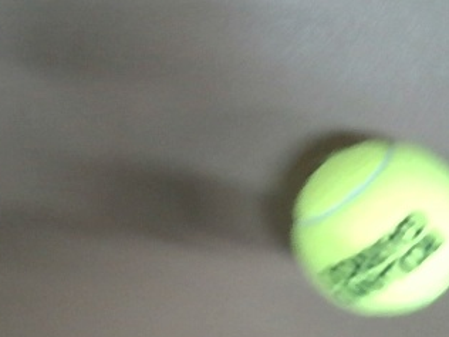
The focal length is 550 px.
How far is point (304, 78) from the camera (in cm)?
23.9
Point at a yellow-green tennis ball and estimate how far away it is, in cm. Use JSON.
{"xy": [385, 229], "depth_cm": 18.7}
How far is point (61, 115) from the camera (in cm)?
24.8
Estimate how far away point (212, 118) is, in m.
0.246
